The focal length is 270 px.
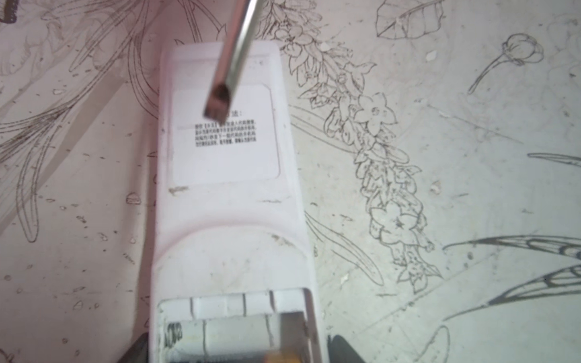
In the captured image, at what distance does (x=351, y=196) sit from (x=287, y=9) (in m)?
0.11

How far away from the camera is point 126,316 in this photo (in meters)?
0.09

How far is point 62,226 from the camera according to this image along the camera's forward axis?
9.7 cm

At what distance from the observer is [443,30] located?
0.557 ft

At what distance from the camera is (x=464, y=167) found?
138 mm

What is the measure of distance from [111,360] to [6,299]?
48 millimetres

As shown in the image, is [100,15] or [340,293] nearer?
[340,293]

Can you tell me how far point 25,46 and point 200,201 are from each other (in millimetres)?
135

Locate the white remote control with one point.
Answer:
(225, 219)

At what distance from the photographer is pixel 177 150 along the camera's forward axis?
101 mm

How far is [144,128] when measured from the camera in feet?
0.39

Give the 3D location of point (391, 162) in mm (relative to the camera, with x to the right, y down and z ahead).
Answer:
(44, -8, 134)

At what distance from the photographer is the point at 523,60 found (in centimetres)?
16.9

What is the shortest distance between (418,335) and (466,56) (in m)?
0.13

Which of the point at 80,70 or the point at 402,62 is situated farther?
the point at 402,62

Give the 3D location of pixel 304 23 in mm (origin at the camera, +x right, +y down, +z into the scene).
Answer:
(6, -81, 158)

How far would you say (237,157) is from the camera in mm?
104

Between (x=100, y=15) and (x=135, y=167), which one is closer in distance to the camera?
(x=135, y=167)
